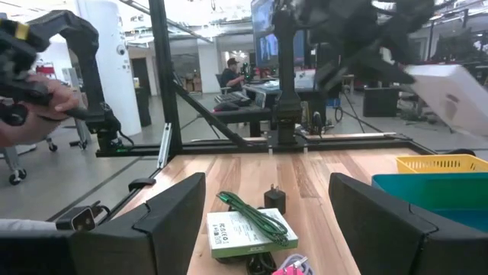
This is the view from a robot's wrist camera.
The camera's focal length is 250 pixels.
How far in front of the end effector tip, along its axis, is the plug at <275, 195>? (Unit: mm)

~279 millimeters

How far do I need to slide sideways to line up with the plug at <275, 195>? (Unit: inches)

1.7 inches to the right

